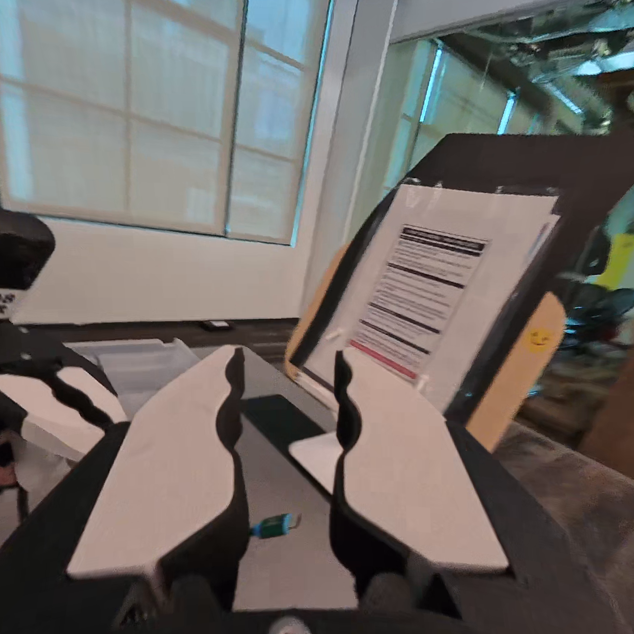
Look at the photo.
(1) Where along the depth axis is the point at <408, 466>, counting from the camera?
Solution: 3.1 in
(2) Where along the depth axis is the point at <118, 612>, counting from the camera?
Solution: 1.9 in
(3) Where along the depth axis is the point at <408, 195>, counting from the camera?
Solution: 21.8 in
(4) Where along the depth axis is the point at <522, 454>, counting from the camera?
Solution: 88.5 in
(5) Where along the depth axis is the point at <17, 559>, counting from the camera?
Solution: 2.2 in
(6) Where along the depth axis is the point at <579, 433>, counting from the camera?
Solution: 97.2 in
